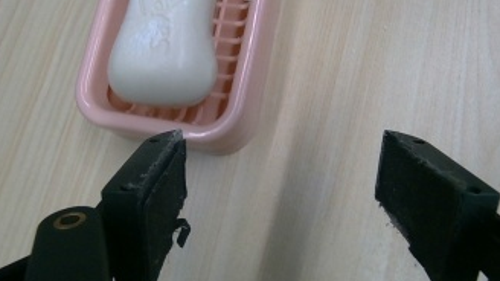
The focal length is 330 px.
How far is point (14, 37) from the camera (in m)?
0.208
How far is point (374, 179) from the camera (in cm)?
16.5
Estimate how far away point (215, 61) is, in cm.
14.9
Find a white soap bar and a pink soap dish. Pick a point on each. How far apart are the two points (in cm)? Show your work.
White soap bar: pixel (162, 58), depth ≈ 13.8 cm
Pink soap dish: pixel (218, 122), depth ≈ 14.5 cm
Offset across the image ≈ 3.5 cm
Depth offset = 14.5 - 13.8 = 0.7 cm
Distance = sqrt(offset across the image^2 + depth offset^2) = sqrt(3.5^2 + 0.7^2) = 3.6 cm
